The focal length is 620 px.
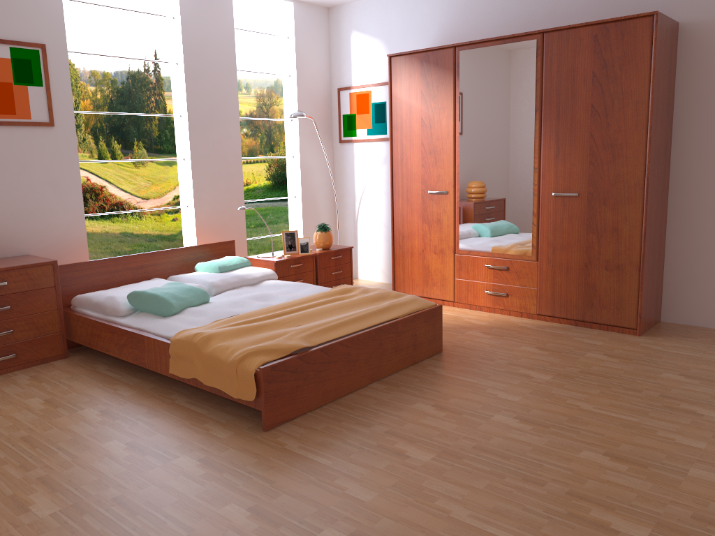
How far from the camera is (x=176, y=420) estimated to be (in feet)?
9.47

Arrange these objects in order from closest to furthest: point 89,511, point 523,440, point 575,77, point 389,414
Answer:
point 89,511, point 523,440, point 389,414, point 575,77

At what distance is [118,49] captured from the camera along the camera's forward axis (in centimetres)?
645

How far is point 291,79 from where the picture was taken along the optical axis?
5.69 metres

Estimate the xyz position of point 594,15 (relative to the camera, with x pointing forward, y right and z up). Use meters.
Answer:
(4.32, 1.66, 1.77)

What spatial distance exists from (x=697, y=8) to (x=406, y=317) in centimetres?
272

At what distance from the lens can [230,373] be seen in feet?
9.23

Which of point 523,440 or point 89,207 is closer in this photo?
point 523,440

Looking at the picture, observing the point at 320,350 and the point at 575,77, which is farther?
the point at 575,77

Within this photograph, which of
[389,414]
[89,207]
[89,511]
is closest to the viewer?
[89,511]

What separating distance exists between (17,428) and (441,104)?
3496 mm

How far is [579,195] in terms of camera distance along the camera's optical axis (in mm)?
4123

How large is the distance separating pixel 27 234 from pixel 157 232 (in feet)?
9.65

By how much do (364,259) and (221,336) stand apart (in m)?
3.12

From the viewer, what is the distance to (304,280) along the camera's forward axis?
4993mm

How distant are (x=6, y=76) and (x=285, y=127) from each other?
251 centimetres

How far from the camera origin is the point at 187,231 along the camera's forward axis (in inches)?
199

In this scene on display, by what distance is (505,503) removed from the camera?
6.98ft

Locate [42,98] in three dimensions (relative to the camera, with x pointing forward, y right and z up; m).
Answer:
(4.00, -2.03, 1.10)

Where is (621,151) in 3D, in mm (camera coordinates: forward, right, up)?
(3907, 1663, 734)

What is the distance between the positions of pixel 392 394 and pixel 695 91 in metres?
2.81

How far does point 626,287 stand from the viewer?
13.2ft

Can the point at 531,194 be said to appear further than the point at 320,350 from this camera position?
Yes
